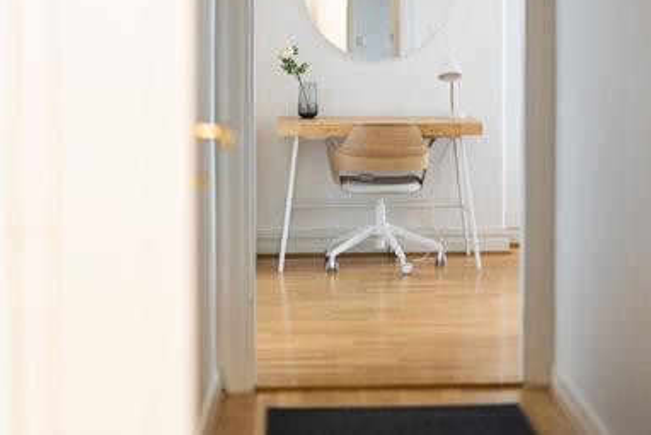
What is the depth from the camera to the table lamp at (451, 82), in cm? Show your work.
Opposite edges: (450, 56), (449, 115)
True size across the view ≈ 31.5 cm
Size in pixels = √((450 − 449)² + (115 − 56)²) = 59 px
Focal length ≈ 1210 px
Depth = focal length × true size ÷ size in pixels = 1210 × 31.5 ÷ 59 = 646.0 cm
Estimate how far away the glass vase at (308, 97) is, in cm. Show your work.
Opposite edges: (308, 80), (307, 119)
True size across the view ≈ 20.3 cm
Size in pixels = √((308 − 307)² + (119 − 80)²) = 39 px
Depth = focal length × true size ÷ size in pixels = 1210 × 20.3 ÷ 39 = 629.8 cm
